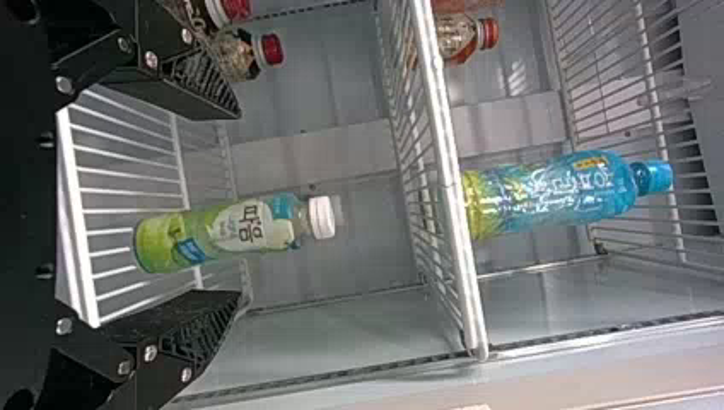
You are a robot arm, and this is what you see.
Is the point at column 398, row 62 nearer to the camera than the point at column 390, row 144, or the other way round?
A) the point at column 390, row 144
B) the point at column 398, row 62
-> B
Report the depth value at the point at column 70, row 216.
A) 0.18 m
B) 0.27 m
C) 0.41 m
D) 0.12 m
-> B
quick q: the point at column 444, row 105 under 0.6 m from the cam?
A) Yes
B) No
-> A
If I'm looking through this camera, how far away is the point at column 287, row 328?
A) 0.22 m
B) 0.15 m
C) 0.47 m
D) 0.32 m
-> C
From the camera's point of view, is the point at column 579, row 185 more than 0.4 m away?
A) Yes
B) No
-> B
